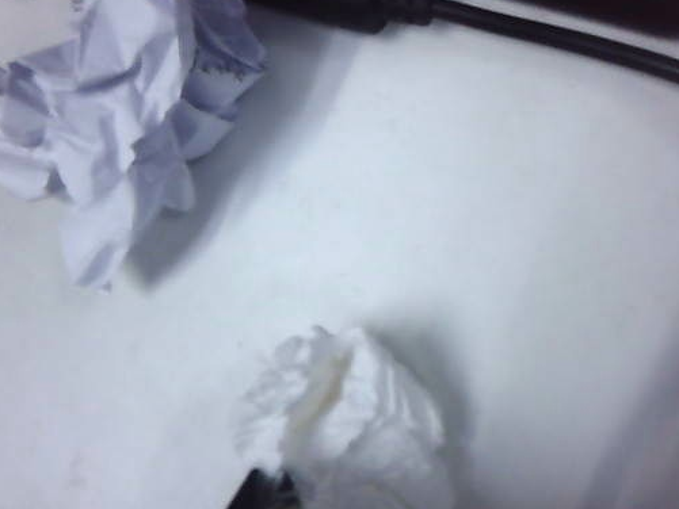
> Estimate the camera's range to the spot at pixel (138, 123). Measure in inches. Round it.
about 5 in
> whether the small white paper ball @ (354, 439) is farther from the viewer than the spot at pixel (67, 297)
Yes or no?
no
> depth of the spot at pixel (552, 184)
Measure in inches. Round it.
about 5 in
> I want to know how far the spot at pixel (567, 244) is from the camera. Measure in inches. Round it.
about 5 in
